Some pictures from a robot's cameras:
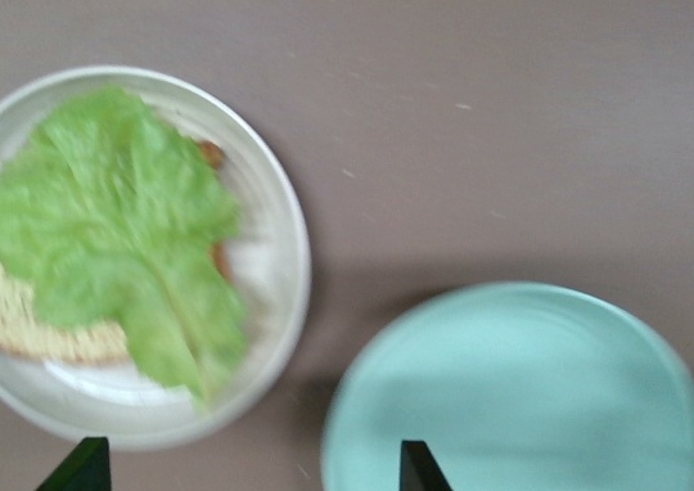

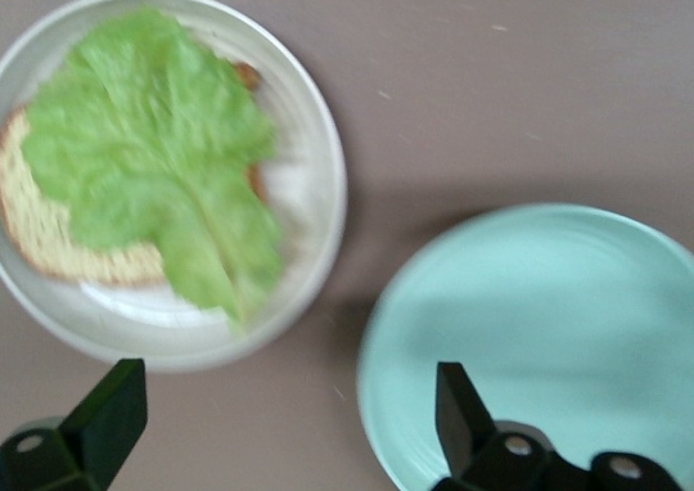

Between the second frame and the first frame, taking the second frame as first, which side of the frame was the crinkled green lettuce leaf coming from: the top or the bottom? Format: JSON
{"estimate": "the top"}
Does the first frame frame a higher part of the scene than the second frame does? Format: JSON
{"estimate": "yes"}
